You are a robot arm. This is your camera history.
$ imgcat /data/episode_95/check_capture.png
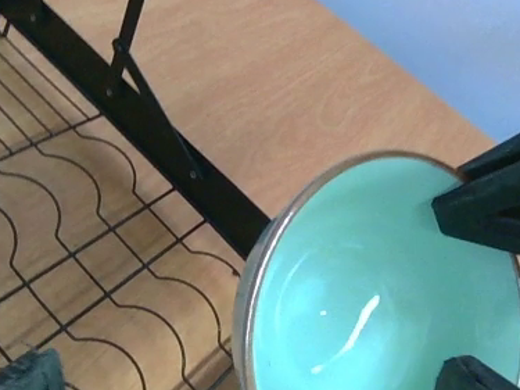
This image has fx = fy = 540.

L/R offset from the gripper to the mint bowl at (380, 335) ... Right by 0.051 metres.
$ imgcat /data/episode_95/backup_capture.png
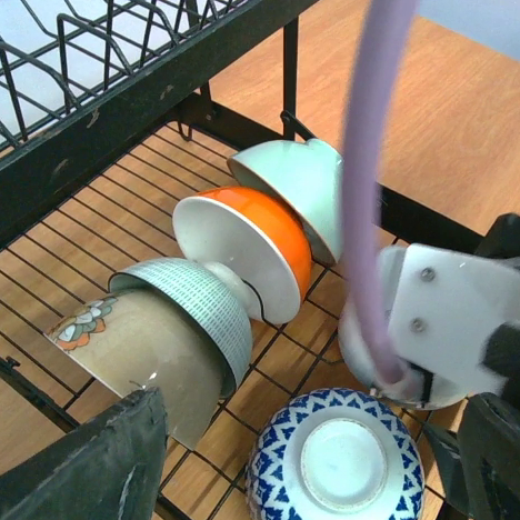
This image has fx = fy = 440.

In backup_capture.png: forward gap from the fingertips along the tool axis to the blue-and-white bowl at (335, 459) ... 0.100 metres.
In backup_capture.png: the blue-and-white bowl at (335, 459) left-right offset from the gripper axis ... Right by 0.013 metres.
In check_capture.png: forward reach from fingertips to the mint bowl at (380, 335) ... 0.095 metres.
